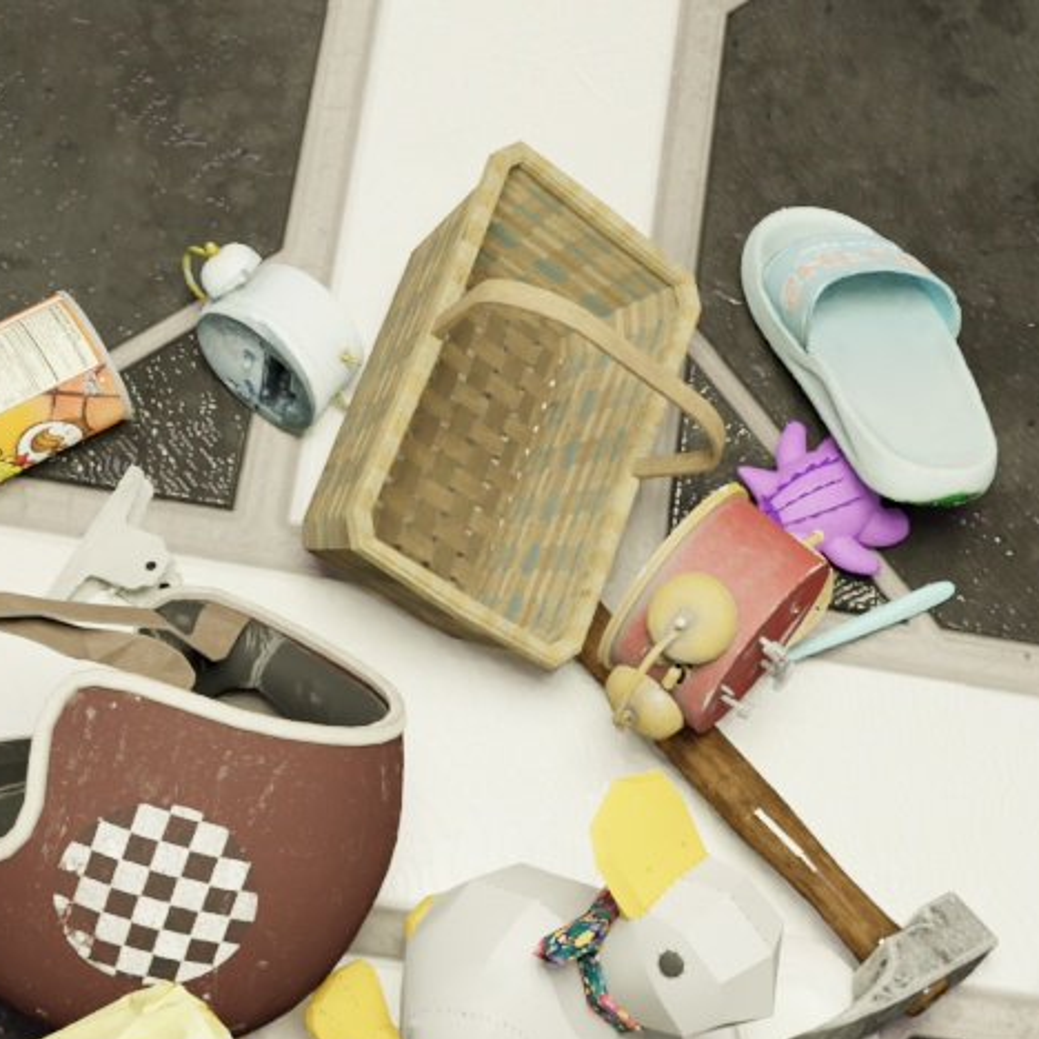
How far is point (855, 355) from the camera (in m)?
1.124
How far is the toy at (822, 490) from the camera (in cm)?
116.9
